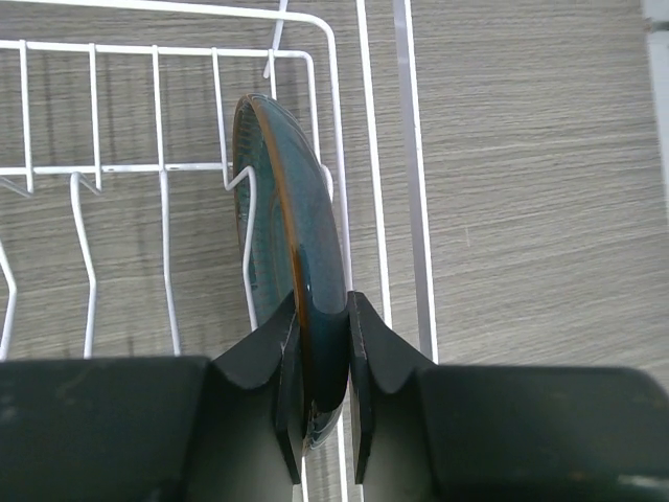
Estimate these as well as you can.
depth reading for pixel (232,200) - 24 centimetres.
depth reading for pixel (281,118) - 12 centimetres.
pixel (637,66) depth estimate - 31 centimetres.
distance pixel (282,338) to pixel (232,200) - 16 centimetres.
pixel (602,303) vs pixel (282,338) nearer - Pixel (282,338).
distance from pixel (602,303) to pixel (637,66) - 18 centimetres.
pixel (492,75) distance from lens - 28 centimetres.
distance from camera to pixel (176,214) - 23 centimetres.
